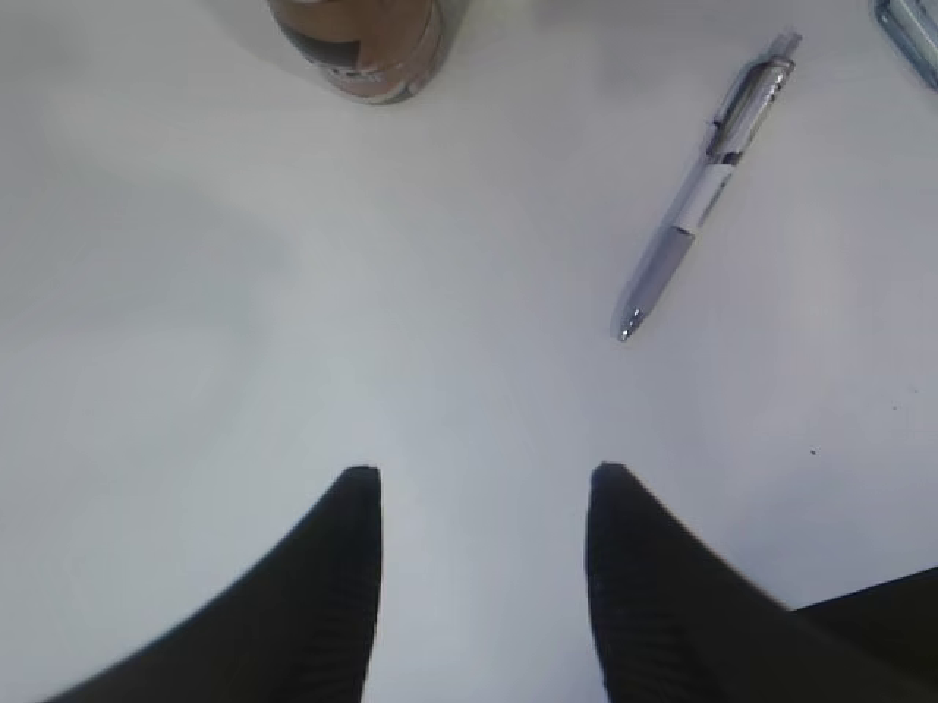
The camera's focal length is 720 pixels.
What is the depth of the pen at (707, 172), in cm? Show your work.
Physical size ~ 14.3 cm
Endpoints: (621, 321), (789, 33)
Apparent size = sqrt((789 - 621)**2 + (321 - 33)**2) = 333 px
Distance = focal length * physical size / apparent size = 720 * 14.3 / 333 = 30.9 cm
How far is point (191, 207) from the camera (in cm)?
33.5
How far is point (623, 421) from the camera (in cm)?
33.5
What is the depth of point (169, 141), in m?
0.333
